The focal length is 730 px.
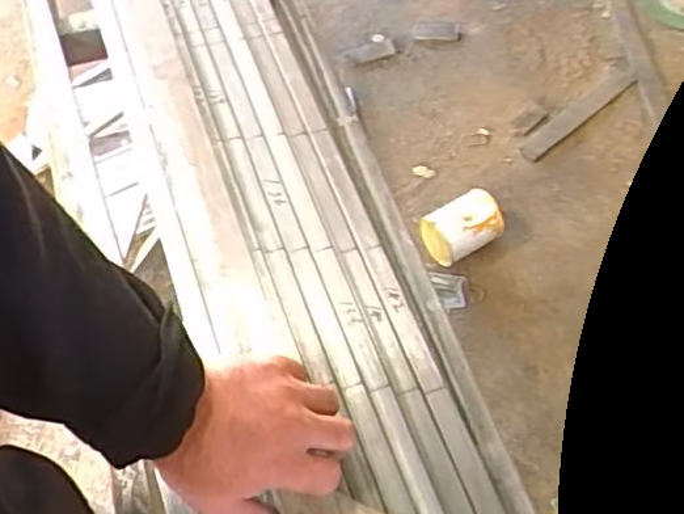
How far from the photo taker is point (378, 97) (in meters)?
1.581

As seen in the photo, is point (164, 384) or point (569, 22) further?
point (569, 22)

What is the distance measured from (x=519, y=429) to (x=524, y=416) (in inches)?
1.01

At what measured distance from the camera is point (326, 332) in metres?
0.609

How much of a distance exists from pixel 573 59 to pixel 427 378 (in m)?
1.297

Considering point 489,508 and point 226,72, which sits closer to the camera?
point 489,508

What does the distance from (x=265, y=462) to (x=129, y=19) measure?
516mm

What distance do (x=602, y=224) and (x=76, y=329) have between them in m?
1.307

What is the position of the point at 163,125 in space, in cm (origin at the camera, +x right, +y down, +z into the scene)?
(-17.5, -12.9, 71.6)

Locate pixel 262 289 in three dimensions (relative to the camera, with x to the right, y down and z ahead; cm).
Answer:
(-6.8, 2.8, 63.0)

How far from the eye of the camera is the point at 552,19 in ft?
5.584

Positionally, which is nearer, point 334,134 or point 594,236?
point 334,134

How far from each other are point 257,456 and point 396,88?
1241 mm

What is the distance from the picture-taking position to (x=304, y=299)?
62.4cm

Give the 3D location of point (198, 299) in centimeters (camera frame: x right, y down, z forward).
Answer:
(-12.5, 3.7, 63.4)

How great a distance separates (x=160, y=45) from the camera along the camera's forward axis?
75.1cm

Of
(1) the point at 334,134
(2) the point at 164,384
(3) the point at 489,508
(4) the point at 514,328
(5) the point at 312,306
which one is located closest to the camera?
(2) the point at 164,384

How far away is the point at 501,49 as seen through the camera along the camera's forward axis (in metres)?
1.660

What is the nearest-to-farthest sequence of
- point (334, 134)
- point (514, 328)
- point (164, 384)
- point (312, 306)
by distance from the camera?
1. point (164, 384)
2. point (312, 306)
3. point (334, 134)
4. point (514, 328)

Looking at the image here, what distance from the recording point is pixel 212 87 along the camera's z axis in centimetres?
72.8

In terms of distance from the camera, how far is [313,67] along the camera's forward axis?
2.523 ft

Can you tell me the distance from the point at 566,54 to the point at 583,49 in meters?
0.044

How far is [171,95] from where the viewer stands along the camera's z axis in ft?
2.371
